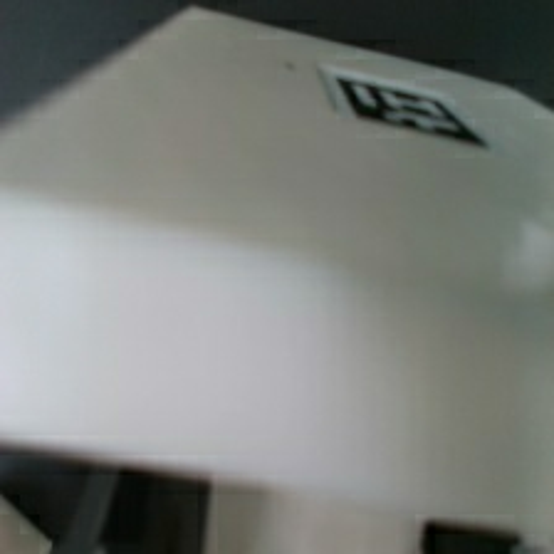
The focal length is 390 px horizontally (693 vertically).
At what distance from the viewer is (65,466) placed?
0.361 feet

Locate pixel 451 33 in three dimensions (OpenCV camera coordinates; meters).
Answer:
(0.046, -0.036, 0.106)

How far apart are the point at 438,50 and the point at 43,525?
133 mm

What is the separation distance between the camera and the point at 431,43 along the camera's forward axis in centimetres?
10.6

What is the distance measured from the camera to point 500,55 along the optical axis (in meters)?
0.107

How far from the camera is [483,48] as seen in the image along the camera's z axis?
107 millimetres

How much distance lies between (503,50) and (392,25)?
3.1 centimetres

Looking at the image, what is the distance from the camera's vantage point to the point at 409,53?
0.346ft

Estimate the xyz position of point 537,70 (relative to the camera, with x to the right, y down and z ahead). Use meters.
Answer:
(0.071, -0.032, 0.108)

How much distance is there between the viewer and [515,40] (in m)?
0.107

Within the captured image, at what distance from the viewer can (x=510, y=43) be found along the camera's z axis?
107 mm

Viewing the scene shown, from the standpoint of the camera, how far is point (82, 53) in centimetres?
10.1

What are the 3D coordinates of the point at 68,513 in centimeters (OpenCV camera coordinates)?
(-6.0, 3.8, 11.1)

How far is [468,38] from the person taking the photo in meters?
0.106
